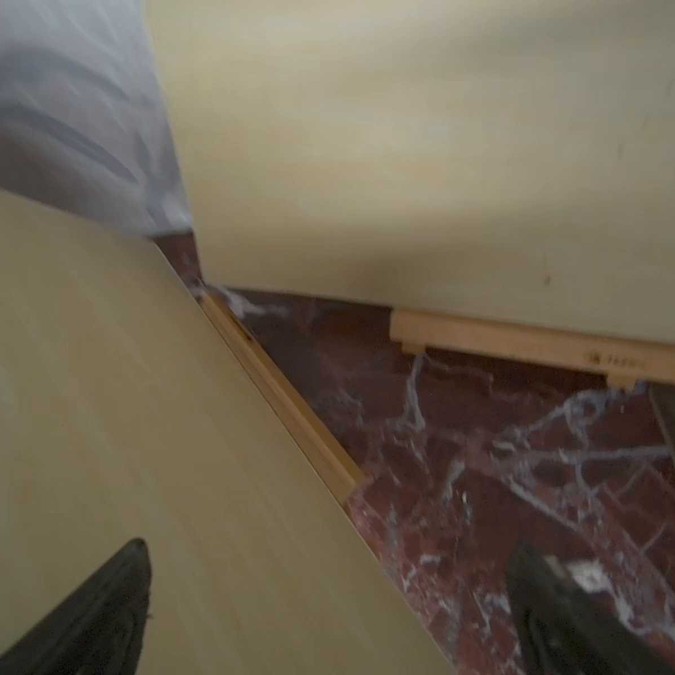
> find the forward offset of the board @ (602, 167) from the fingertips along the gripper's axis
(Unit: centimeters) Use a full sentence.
In the pointing direction, the distance still to close between the jaws and the board @ (602, 167) is 16 cm.
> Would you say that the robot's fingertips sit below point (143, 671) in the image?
No.
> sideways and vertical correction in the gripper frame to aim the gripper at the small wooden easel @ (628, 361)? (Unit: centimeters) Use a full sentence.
To line the gripper up with the small wooden easel @ (628, 361) in its own frame, it should move 20 cm to the right and 4 cm down.
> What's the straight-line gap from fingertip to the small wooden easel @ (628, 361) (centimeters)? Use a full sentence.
The gap between the jaw tips and the small wooden easel @ (628, 361) is about 26 cm.
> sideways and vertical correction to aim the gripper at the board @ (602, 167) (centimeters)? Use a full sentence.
To point right at the board @ (602, 167), I need to shift 15 cm to the right and 7 cm up.
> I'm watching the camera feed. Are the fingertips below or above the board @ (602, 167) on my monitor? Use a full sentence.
The fingertips appear below the board @ (602, 167) in the camera image.
